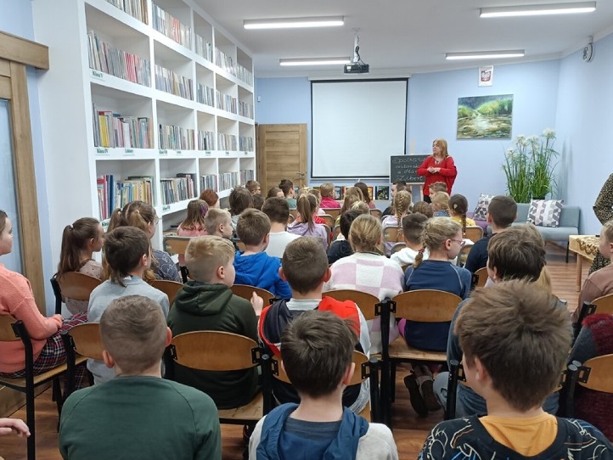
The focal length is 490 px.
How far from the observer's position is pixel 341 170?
10778 mm

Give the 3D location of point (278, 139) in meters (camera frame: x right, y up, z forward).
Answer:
(-0.60, 1.96, 10.53)

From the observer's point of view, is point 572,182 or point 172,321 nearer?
point 172,321

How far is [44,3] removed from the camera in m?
3.28

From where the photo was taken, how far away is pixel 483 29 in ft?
22.9

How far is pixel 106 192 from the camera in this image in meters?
3.84

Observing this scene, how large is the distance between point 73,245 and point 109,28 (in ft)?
7.61

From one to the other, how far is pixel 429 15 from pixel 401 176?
13.8 ft

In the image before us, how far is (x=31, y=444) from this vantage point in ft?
7.44

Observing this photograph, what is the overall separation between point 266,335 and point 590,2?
237 inches

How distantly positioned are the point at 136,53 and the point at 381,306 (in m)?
3.62

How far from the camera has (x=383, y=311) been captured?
239 centimetres

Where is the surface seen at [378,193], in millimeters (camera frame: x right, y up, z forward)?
(1577, 792, 10759)

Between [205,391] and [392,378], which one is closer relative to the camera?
[205,391]

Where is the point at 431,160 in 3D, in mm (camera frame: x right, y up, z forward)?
(1800, 994, 7055)

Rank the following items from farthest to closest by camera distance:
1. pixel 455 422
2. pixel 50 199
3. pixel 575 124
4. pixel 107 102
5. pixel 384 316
1. pixel 575 124
2. pixel 107 102
3. pixel 50 199
4. pixel 384 316
5. pixel 455 422

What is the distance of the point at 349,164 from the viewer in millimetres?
10737

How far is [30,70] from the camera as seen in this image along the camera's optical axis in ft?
10.8

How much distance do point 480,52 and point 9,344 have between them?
8.63 metres

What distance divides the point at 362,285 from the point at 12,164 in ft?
7.77

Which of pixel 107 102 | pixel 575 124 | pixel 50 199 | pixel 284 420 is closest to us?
pixel 284 420

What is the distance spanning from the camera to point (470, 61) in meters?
9.74
